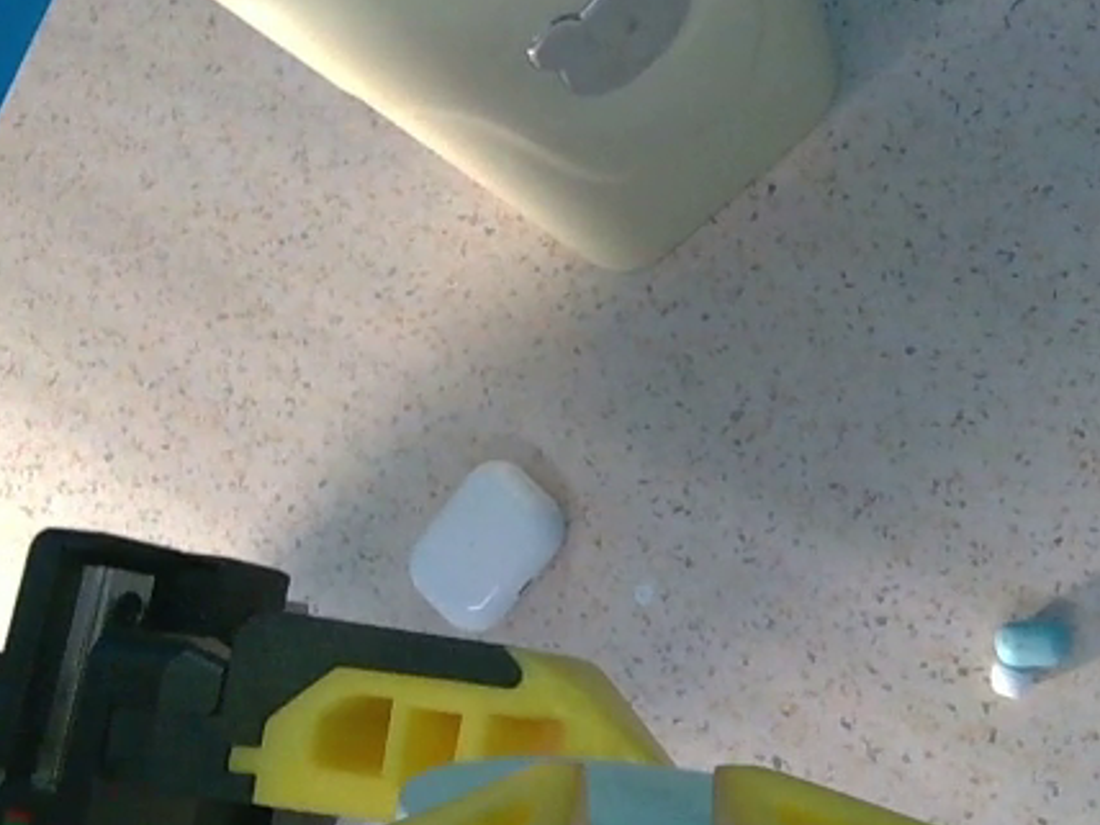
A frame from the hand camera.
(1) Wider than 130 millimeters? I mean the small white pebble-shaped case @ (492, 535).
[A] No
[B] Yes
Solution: A
